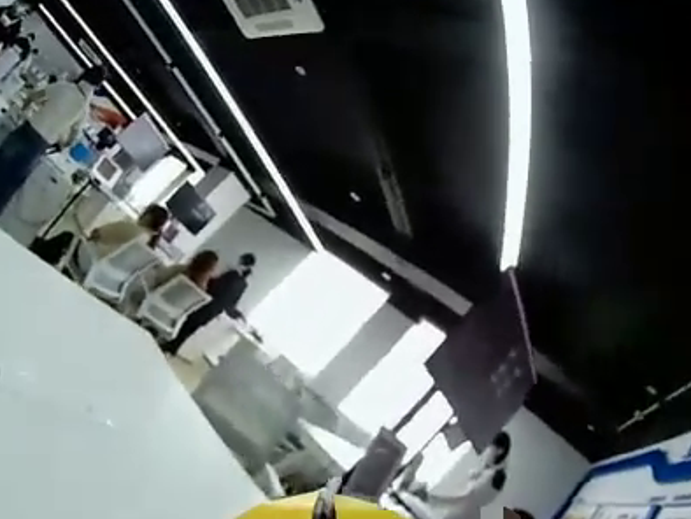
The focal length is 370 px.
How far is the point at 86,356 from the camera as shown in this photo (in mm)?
635

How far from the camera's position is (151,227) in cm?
238.7

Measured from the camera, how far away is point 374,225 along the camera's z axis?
4.700 meters

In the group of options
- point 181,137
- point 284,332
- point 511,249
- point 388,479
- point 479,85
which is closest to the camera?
point 388,479

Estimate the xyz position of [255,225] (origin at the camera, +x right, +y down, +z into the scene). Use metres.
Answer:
(-1.689, -0.671, 6.871)

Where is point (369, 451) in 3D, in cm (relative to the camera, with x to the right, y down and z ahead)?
(6.6, 49.0, 86.2)

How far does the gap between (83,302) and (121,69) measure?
259.49 inches

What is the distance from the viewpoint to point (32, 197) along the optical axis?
2.095 meters

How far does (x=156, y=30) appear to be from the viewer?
3.783 metres

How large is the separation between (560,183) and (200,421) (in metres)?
2.429

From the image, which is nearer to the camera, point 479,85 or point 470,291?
point 479,85

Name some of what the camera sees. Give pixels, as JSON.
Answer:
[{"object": "window", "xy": [316, 312]}]

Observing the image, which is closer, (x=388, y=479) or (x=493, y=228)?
(x=388, y=479)

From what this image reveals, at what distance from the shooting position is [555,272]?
9.061 feet

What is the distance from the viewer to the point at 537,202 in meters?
2.431

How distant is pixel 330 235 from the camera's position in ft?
19.070

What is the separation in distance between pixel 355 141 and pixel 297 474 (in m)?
2.940

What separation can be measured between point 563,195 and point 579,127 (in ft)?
1.904
